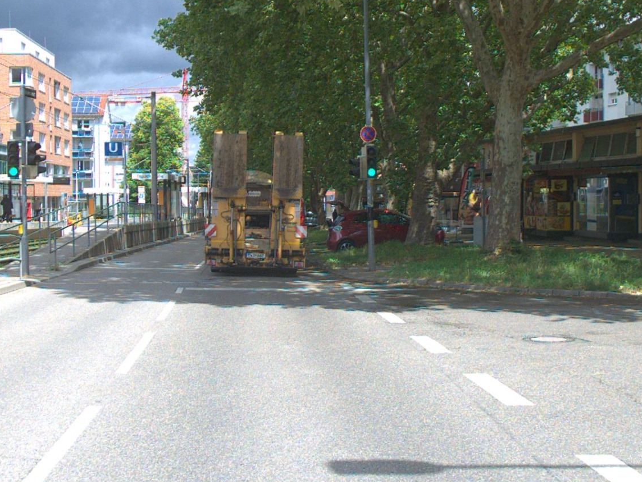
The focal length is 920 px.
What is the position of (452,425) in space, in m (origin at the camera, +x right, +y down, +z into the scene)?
(0.95, 1.28, 6.81)

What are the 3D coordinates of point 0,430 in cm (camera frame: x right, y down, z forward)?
(-224, 127, 634)

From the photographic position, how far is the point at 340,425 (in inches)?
265

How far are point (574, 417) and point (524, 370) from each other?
214cm

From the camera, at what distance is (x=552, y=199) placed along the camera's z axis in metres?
36.3

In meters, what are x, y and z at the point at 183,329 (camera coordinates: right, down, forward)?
(-1.84, 1.12, 12.24)

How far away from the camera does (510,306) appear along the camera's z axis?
15.8 meters

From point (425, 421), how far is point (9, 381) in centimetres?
393

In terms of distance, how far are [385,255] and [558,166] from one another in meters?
11.4

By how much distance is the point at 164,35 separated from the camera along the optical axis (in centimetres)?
4264

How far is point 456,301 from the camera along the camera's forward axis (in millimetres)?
16564

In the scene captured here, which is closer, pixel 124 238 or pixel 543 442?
pixel 543 442

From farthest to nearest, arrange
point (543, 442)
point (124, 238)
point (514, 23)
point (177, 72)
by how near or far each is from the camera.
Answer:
point (124, 238) → point (177, 72) → point (514, 23) → point (543, 442)

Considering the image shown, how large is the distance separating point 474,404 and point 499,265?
13152mm

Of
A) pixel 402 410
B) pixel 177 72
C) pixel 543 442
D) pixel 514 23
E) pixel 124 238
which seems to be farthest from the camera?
pixel 124 238

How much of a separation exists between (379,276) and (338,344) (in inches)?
441

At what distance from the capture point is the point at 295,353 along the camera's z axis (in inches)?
408

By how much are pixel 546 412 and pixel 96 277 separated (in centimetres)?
1631

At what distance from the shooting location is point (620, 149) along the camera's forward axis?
33346 millimetres

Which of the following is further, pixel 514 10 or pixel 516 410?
pixel 514 10

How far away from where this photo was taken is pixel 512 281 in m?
19.2

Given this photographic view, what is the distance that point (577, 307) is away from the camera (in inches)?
607

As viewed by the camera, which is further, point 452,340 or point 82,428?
point 452,340
